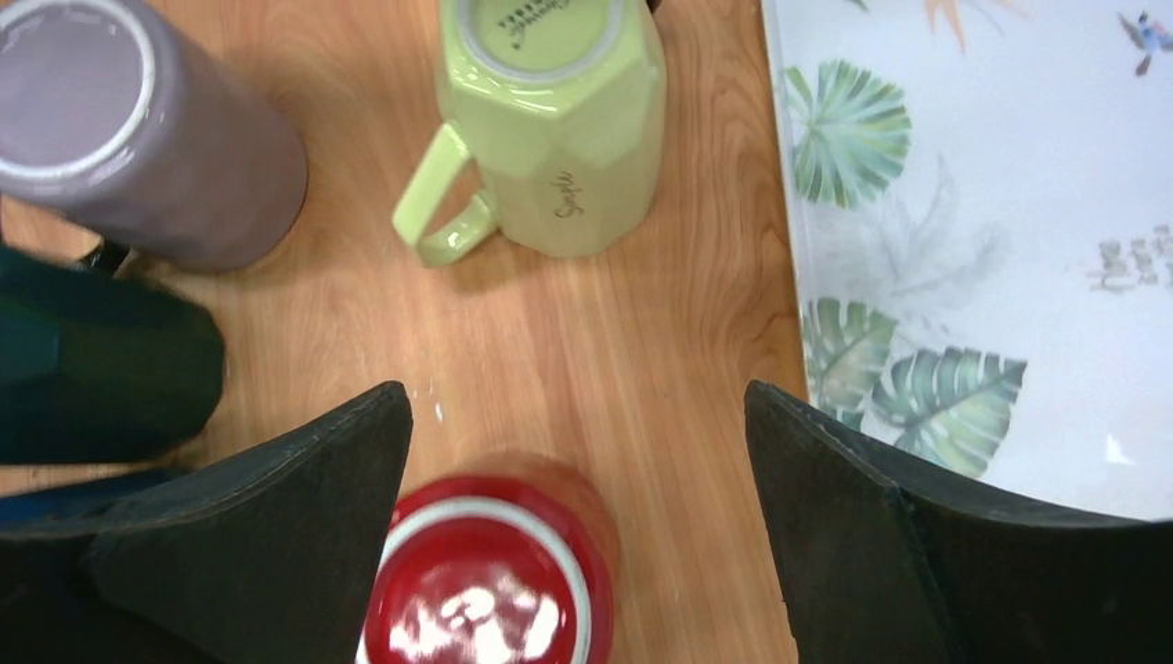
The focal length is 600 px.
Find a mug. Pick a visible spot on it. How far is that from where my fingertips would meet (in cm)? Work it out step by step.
Where the fingertips would meet: pixel (556, 400), depth ≈ 14.9 cm
Mug: pixel (148, 148), depth ≈ 19.9 cm
Forward = object depth - fingertip depth = 19.9 - 14.9 = 5.0 cm
Right of the fingertips ≈ -14.0 cm
Down from the fingertips ≈ -7.9 cm
Straight-line distance = √(forward² + right² + down²) = √(5.0² + (-14.0)² + (-7.9)²) = 16.8 cm
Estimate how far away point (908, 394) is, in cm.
24.9
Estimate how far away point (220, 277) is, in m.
0.278
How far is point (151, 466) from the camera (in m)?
0.263
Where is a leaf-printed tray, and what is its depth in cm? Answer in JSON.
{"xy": [975, 139], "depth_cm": 26.5}
